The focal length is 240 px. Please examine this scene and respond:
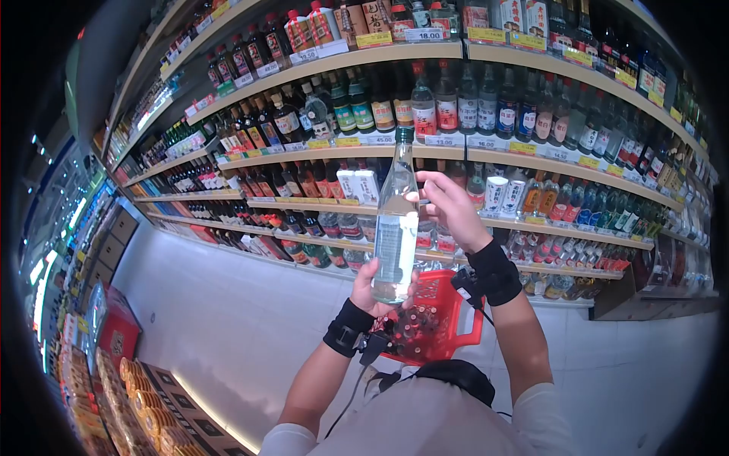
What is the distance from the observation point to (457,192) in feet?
1.089

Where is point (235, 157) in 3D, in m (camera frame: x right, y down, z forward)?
(-0.708, -0.412, 0.994)

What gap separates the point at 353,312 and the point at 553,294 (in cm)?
146.3

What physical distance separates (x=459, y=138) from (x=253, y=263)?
94.91 inches

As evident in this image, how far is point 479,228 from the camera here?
0.308m

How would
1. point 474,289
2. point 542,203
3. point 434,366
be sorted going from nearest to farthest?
point 474,289 → point 434,366 → point 542,203

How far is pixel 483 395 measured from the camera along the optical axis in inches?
17.27

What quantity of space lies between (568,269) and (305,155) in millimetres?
1455

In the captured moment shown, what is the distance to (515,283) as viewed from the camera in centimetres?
30.4

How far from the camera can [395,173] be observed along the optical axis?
34.0 centimetres

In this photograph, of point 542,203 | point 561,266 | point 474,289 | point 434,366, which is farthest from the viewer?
point 561,266

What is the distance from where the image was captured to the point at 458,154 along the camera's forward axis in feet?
2.238

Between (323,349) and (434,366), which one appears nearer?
(323,349)

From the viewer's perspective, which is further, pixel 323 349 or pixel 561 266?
pixel 561 266

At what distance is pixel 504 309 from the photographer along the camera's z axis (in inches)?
12.37

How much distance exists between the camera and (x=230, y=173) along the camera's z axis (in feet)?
3.941

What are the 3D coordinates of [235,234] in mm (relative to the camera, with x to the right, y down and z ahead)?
(-1395, -40, 2079)

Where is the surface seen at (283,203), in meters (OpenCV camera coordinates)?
(-0.518, -0.202, 1.260)

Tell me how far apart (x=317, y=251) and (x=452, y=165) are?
1.230m

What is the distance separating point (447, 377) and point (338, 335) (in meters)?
0.325

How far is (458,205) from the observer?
1.041 ft

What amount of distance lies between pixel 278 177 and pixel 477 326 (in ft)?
3.777
